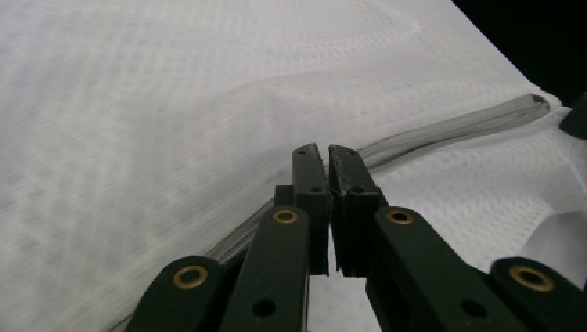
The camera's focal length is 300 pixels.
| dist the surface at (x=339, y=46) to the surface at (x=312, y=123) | 0.091m |
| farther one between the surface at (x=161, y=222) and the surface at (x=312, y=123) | the surface at (x=312, y=123) |
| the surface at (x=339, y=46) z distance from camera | 0.225m |
